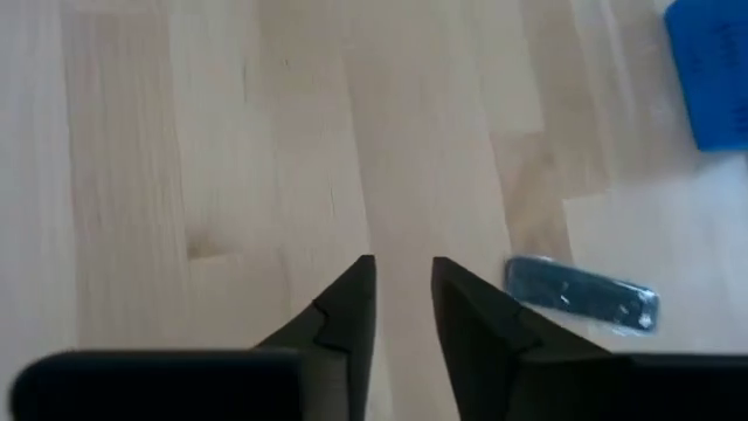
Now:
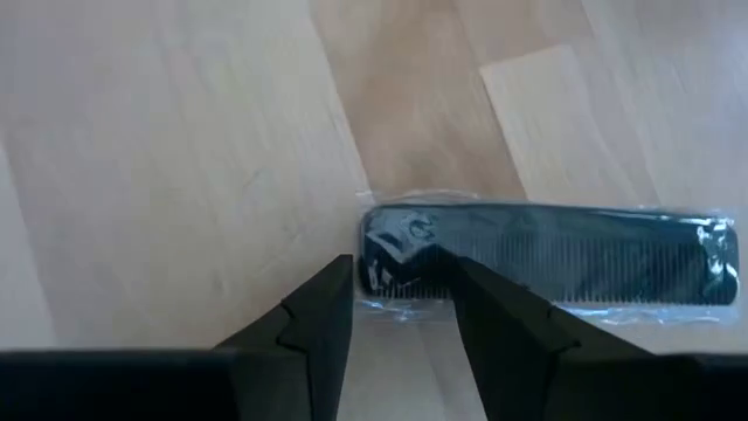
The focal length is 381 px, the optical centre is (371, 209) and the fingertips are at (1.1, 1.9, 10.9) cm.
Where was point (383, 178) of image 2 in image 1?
[517, 245]
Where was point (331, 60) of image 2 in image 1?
[501, 184]
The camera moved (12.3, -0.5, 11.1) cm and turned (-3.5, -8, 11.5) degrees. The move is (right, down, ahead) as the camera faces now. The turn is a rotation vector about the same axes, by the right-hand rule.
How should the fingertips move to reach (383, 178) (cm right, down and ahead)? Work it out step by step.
Match in image 1: (517, 245)
Lens distortion: small
Without the rotation = (517, 245) rotated by (3.5, 8, -11.5) degrees = (584, 186)
Parallax in x = 584 - 383 = 201 px
Pixels from centre = 584 - 371 = 213 px
Depth = (focal length * move right - pixels from centre * move ahead) / parallax = (381 * 12.3 - 213 * 11.1) / 201 = (4686.3 - 2364.3) / 201 = 2322 / 201 = 11.6 cm
Right of the camera = (x - centre x) * depth / focal length = (383 - 371) * 11.6 / 381 = 0.4 cm
Down from the camera = (y - centre y) * depth / focal length = (178 - 209) * 11.6 / 381 = -0.9 cm
Offset = (right, down, depth) - fingertips = (0.4, -0.9, 11.6) - (1.1, 1.9, 10.9) = (-0.7, -2.8, 0.7) cm
Between the fingers? no
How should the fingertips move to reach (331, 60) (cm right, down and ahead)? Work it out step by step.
Match in image 1: (501, 184)
Lens distortion: small
Without the rotation = (501, 184) rotated by (3.5, 8, -11.5) degrees = (554, 126)
Parallax in x = 554 - 331 = 223 px
Pixels from centre = 554 - 371 = 183 px
Depth = (focal length * move right - pixels from centre * move ahead) / parallax = (381 * 12.3 - 183 * 11.1) / 223 = (4686.3 - 2031.3) / 223 = 2655 / 223 = 11.9 cm
Right of the camera = (x - centre x) * depth / focal length = (331 - 371) * 11.9 / 381 = -1.2 cm
Down from the camera = (y - centre y) * depth / focal length = (60 - 209) * 11.9 / 381 = -4.7 cm
Offset = (right, down, depth) - fingertips = (-1.2, -4.7, 11.9) - (1.1, 1.9, 10.9) = (-2.3, -6.6, 1.0) cm
Between the fingers? no
